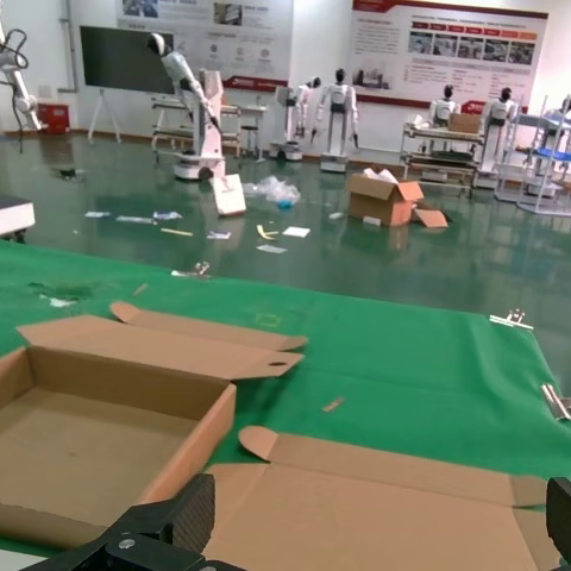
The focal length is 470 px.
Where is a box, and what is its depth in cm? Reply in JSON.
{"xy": [383, 201], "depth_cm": 439.0}
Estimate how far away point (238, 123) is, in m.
6.893
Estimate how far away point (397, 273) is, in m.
3.347
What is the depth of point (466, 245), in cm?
420.6
